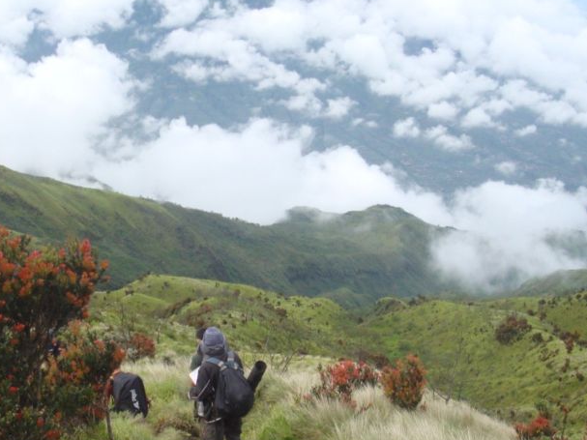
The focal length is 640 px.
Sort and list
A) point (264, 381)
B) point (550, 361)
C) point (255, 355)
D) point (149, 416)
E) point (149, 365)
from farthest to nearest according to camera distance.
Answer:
point (550, 361) > point (255, 355) > point (149, 365) > point (264, 381) > point (149, 416)

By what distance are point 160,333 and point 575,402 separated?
26501 mm

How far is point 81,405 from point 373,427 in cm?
407

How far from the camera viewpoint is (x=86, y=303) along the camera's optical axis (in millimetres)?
6475

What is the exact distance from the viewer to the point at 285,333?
6453 cm

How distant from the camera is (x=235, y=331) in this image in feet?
172

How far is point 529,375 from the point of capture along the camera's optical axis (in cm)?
5586

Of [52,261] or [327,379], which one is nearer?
[52,261]

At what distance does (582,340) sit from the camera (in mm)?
73483

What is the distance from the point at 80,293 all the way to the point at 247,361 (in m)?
13.2

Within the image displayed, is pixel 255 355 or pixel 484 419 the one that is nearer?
pixel 484 419

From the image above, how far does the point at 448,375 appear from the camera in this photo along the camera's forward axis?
1850 inches

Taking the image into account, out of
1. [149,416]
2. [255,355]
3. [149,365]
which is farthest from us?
[255,355]

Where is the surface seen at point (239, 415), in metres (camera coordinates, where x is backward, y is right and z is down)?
(-8.26, -0.72, 2.52)

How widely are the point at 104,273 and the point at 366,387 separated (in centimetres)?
685

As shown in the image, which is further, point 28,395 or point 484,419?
point 484,419

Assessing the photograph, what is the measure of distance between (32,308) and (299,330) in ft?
232

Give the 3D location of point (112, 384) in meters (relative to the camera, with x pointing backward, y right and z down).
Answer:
(-10.15, -2.95, 2.69)

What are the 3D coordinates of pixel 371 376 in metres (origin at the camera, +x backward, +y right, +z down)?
(-13.42, 1.53, 3.18)

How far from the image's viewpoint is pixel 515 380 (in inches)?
2234

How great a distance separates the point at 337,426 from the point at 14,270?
17.9 ft

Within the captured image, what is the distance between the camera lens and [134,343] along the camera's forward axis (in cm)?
1785

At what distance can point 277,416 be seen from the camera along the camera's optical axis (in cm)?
1022
